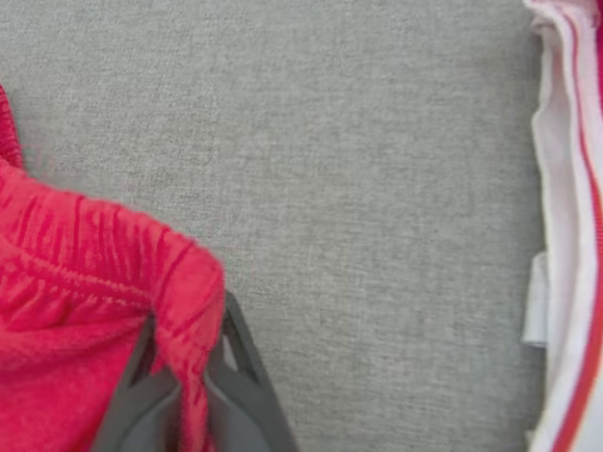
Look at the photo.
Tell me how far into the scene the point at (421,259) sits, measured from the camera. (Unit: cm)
15.7 cm.
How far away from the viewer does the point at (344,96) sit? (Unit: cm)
18.9 cm.
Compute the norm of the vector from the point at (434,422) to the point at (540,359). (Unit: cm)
3.2 cm.
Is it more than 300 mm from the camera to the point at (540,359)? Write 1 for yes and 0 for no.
0
